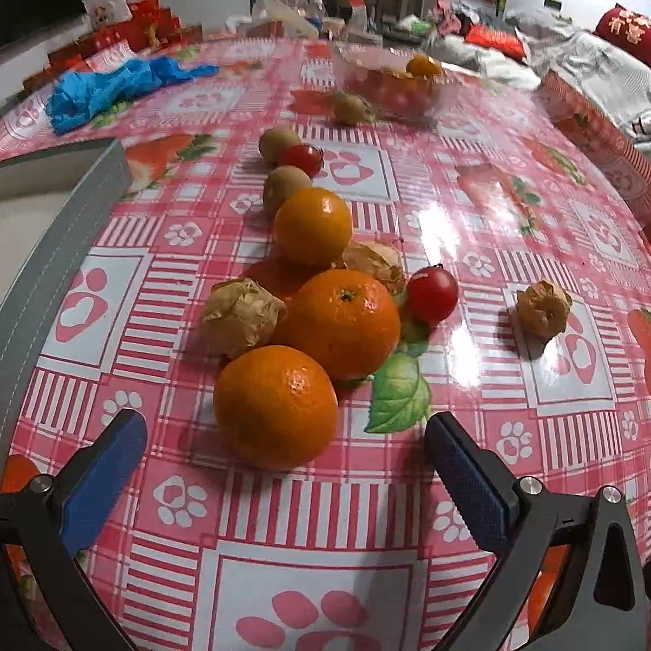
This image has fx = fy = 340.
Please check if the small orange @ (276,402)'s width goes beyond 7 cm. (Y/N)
N
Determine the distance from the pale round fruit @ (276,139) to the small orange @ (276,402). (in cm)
16.5 cm
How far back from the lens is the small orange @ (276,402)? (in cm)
8.6 cm
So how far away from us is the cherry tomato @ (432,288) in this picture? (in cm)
12.5 cm
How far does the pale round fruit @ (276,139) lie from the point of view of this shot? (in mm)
184 mm
